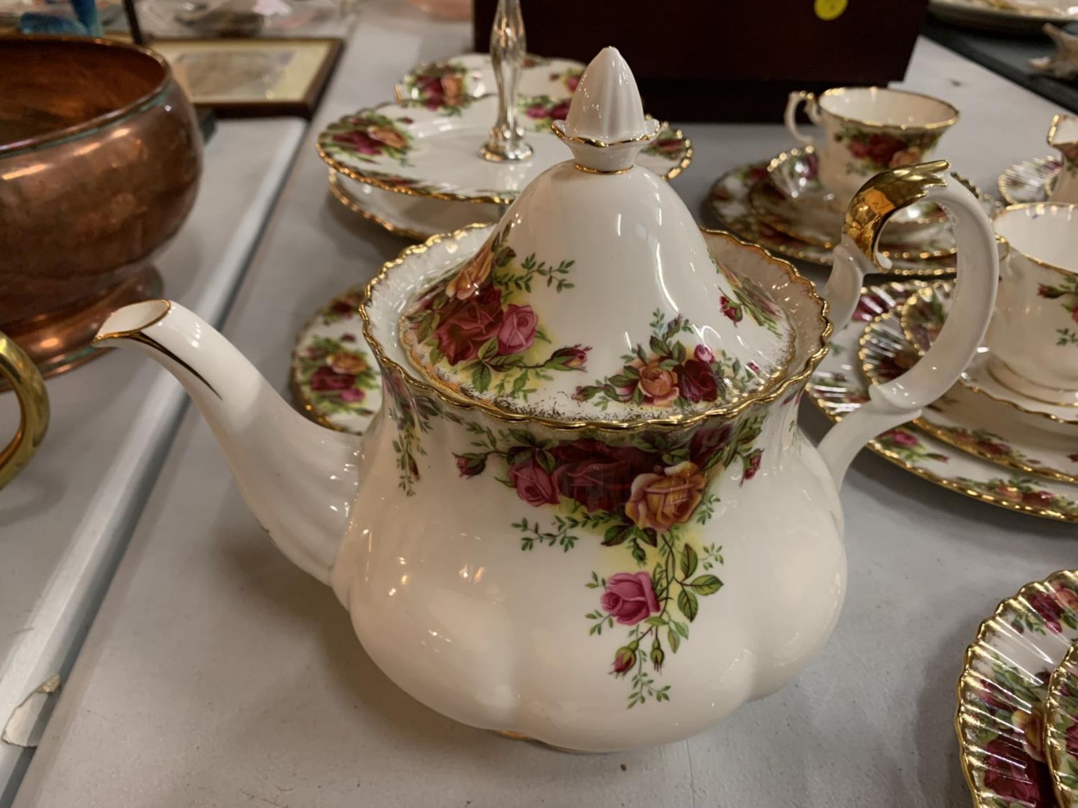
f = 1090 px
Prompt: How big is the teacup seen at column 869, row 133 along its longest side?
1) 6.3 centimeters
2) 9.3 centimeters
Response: 2)

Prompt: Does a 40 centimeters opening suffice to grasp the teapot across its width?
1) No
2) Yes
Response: 2)

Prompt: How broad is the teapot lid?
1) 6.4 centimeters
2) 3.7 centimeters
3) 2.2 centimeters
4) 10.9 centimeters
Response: 4)

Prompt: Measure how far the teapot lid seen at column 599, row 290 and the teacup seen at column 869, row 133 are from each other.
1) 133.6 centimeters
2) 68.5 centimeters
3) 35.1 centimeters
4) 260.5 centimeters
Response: 3)

